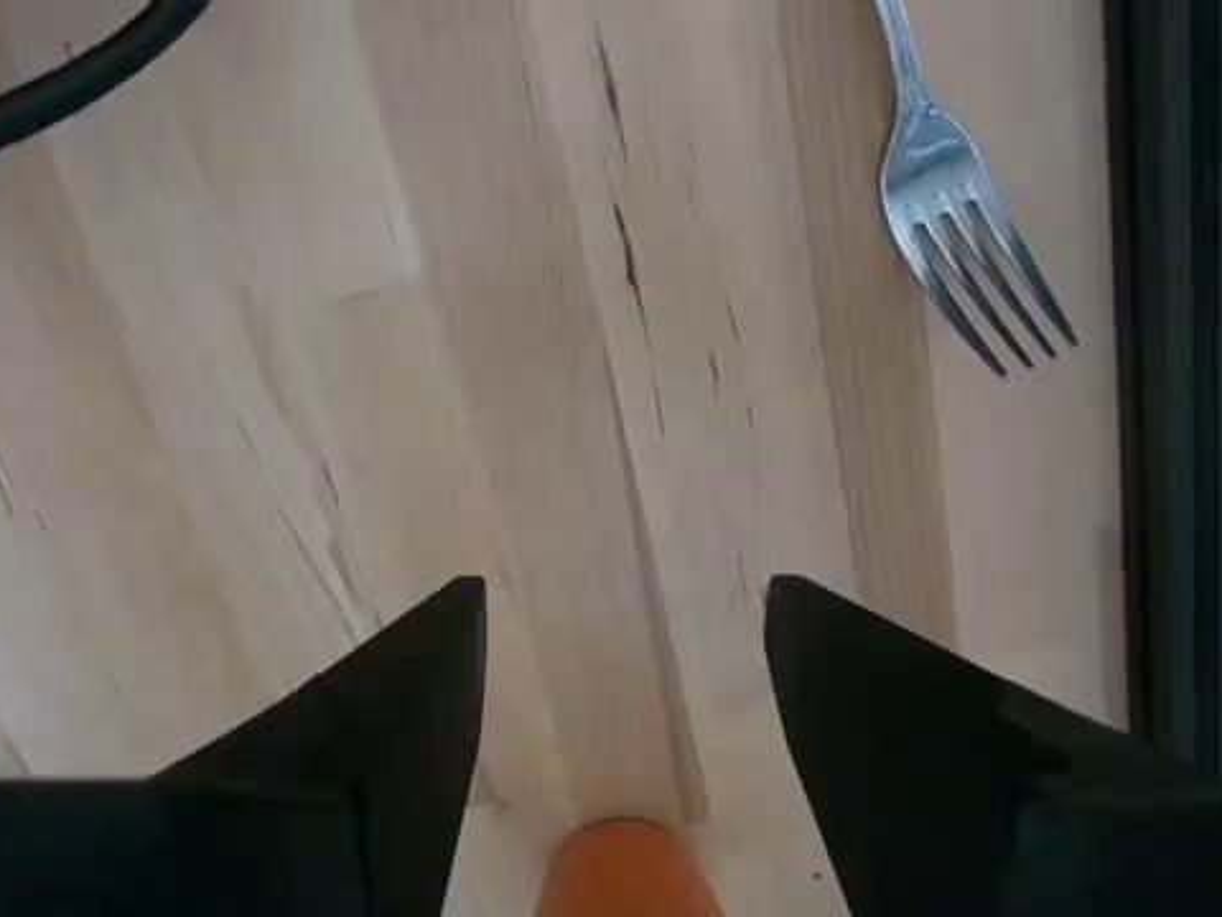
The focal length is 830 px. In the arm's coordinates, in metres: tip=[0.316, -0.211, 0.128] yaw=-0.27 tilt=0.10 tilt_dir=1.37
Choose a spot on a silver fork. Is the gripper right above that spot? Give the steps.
Silver fork: pixel (953, 227)
Going straight down, the gripper lands at: (589, 414)
Error right in the picture ≈ 0.096 m
Error up in the picture ≈ 0.053 m
Picture right, in the arm's axes = (cos(yaw), sin(yaw)) = (cos(-0.27), sin(-0.27)) = (0.964, -0.267)
Picture up, in the arm's axes = (-sin(yaw), cos(yaw)) = (0.267, 0.964)
Move = error right * picture right + error up * picture up = 0.096 * (0.964, -0.267) + 0.053 * (0.267, 0.964) = (0.107, 0.025) m
Goal = tip + move = (0.316, -0.211) + (0.107, 0.025) = (0.423, -0.186) m
Length of the move = sqrt(0.107^2 + 0.025^2) = 0.110 m
Lined up (within 0.02 m)? 0.110 >= 0.02, so no
